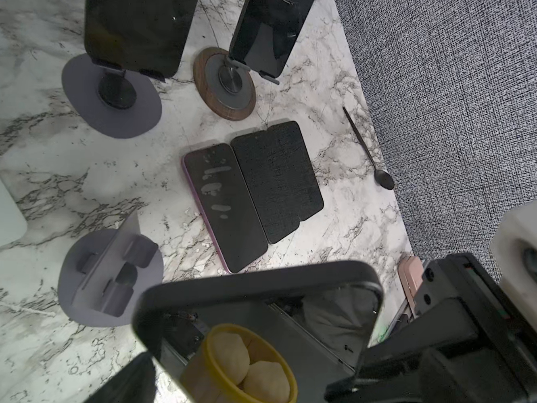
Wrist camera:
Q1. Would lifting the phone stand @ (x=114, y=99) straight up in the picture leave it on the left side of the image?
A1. yes

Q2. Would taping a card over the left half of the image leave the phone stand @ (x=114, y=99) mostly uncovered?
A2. no

